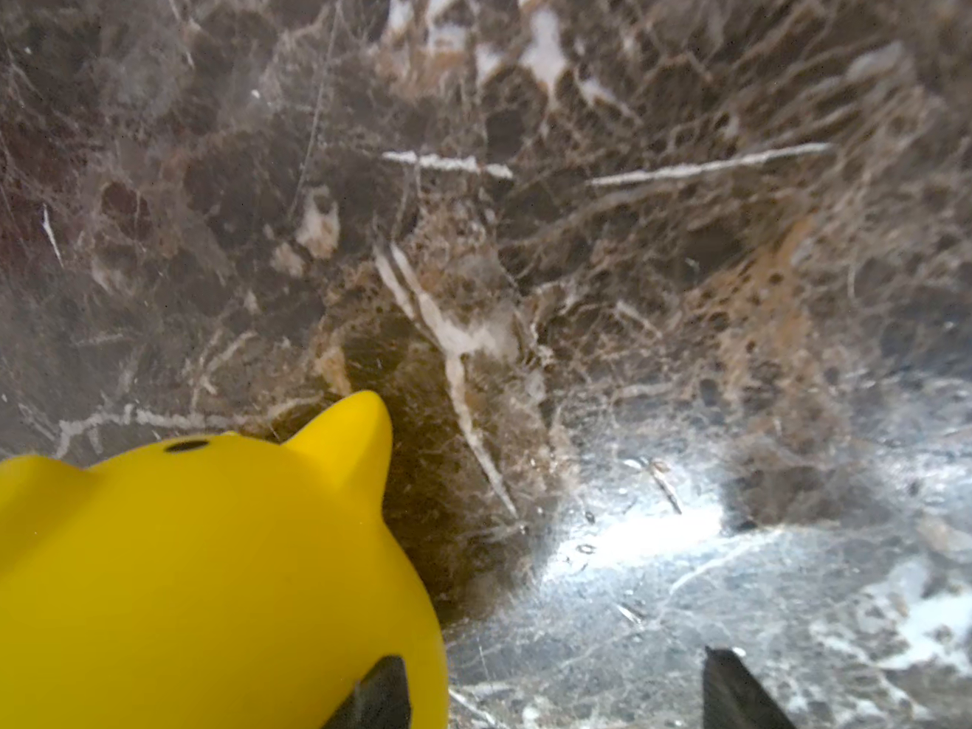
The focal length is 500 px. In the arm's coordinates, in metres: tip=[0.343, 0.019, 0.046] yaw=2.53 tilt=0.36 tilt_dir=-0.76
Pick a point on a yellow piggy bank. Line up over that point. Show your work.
Yellow piggy bank: at (146, 648)
Spot straight below the gripper: (608, 553)
Gap right in the image ≈ -0.056 m
Gap up in the image ≈ 0.021 m (measured in the arm's xy plane; from this camera angle, the point appears below the landing spot)
Image right, in the arm's axes = (cos(yaw), sin(yaw)) = (cos(2.53), sin(2.53)) = (-0.819, 0.574)
Image up, in the arm's axes = (-sin(yaw), cos(yaw)) = (-0.574, -0.819)
Move = gap right * image right + gap up * image up = -0.056 * (-0.819, 0.574) + 0.021 * (-0.574, -0.819) = (0.034, -0.049) m
Goal = tip + move = (0.343, 0.019) + (0.034, -0.049) = (0.377, -0.030) m
Distance to move = sqrt(0.034^2 + (-0.049)^2) = 0.060 m
Already lined up (within 0.02 m)? 0.060 >= 0.02, so no
